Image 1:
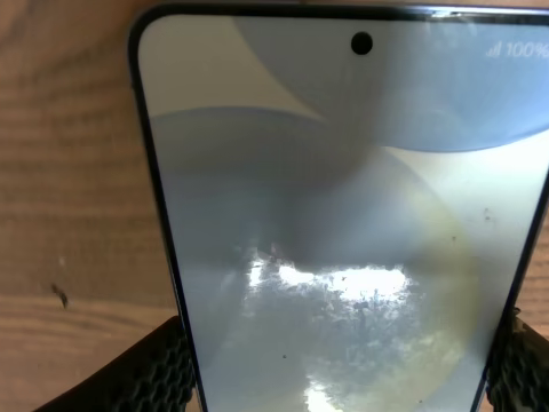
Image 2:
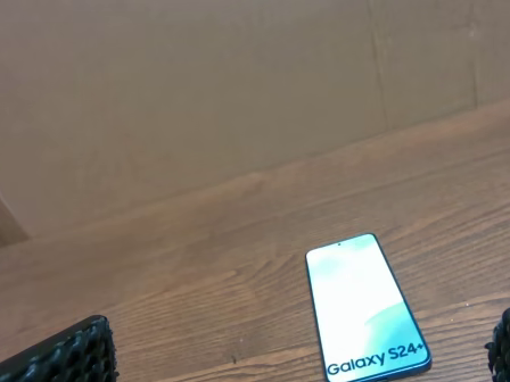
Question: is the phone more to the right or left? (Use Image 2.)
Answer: Right.

